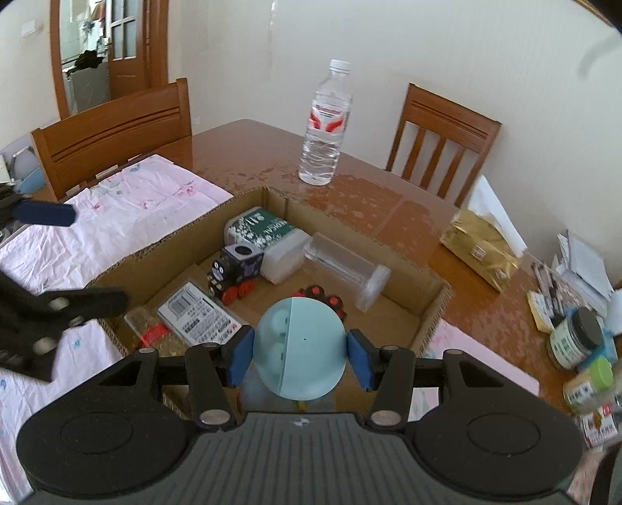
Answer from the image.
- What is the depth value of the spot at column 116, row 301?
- Approximately 130 millimetres
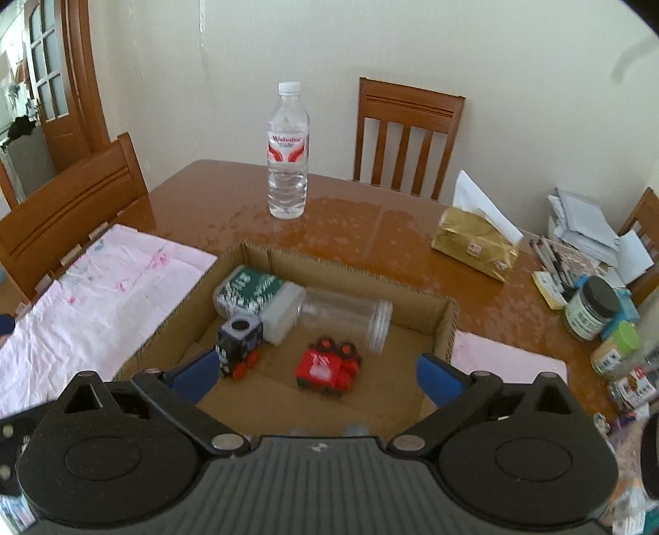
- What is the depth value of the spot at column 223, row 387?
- Approximately 271 millimetres
